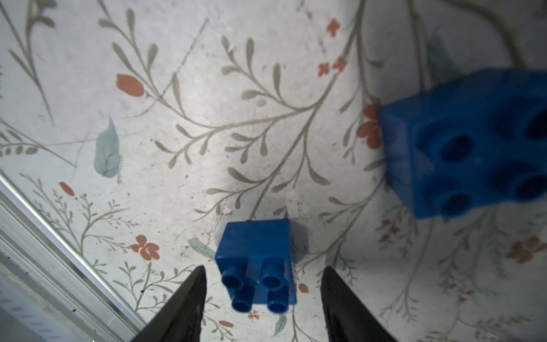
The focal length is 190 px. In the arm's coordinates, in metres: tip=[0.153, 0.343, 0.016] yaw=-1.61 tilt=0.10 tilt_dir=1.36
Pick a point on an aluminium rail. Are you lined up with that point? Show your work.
Aluminium rail: pixel (59, 237)
Going straight down, the gripper lands at: (266, 276)
Offset right in the image ≈ -0.130 m
Offset up in the image ≈ 0.000 m
Image right, in the arm's axes = (cos(yaw), sin(yaw)) = (cos(-1.61), sin(-1.61)) = (-0.039, -0.999)
Image up, in the arm's axes = (-sin(yaw), cos(yaw)) = (0.999, -0.039)
Move = offset right · image right + offset up · image up = -0.130 · (-0.039, -0.999) + 0.000 · (0.999, -0.039) = (0.005, 0.130) m
Goal = tip + move = (0.153, 0.343) + (0.005, 0.130) = (0.158, 0.473) m
Length of the move = √(0.005² + 0.130²) = 0.130 m
Lined up (within 0.02 m)? 0.130 ≥ 0.02, so no
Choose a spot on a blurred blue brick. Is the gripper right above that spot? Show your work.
Blurred blue brick: pixel (467, 154)
Going straight down, the gripper lands at: (266, 276)
Offset right in the image ≈ 0.051 m
Offset up in the image ≈ 0.069 m
Image right, in the arm's axes = (cos(yaw), sin(yaw)) = (cos(-1.61), sin(-1.61)) = (-0.039, -0.999)
Image up, in the arm's axes = (-sin(yaw), cos(yaw)) = (0.999, -0.039)
Move = offset right · image right + offset up · image up = 0.051 · (-0.039, -0.999) + 0.069 · (0.999, -0.039) = (0.067, -0.054) m
Goal = tip + move = (0.153, 0.343) + (0.067, -0.054) = (0.220, 0.289) m
Length of the move = √(0.067² + (-0.054)²) = 0.086 m
Lined up (within 0.02 m)? 0.086 ≥ 0.02, so no
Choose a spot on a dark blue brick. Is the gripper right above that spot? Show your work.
Dark blue brick: pixel (255, 254)
Going straight down, the gripper lands at: (266, 276)
Offset right in the image ≈ -0.004 m
Offset up in the image ≈ 0.026 m
Image right, in the arm's axes = (cos(yaw), sin(yaw)) = (cos(-1.61), sin(-1.61)) = (-0.039, -0.999)
Image up, in the arm's axes = (-sin(yaw), cos(yaw)) = (0.999, -0.039)
Move = offset right · image right + offset up · image up = -0.004 · (-0.039, -0.999) + 0.026 · (0.999, -0.039) = (0.026, 0.003) m
Goal = tip + move = (0.153, 0.343) + (0.026, 0.003) = (0.179, 0.346) m
Length of the move = √(0.026² + 0.003²) = 0.026 m
Lined up (within 0.02 m)? 0.026 ≥ 0.02, so no
